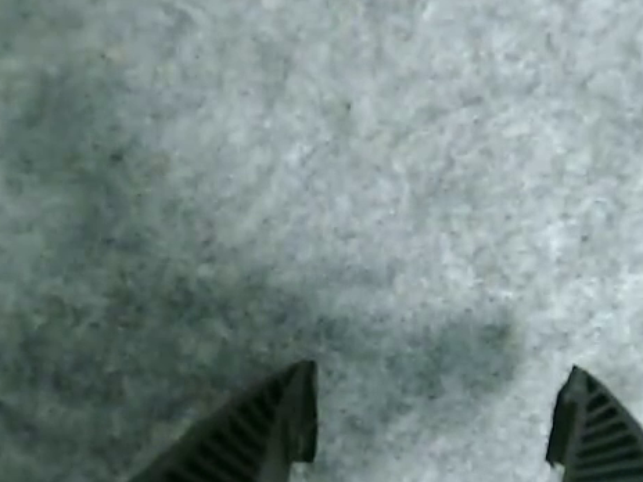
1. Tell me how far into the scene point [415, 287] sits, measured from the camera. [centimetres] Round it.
13
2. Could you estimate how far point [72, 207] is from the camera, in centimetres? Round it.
14
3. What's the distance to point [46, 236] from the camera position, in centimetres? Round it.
14
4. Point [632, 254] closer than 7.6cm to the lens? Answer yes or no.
no
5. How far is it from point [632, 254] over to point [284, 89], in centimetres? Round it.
9
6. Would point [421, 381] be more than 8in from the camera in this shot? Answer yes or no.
no
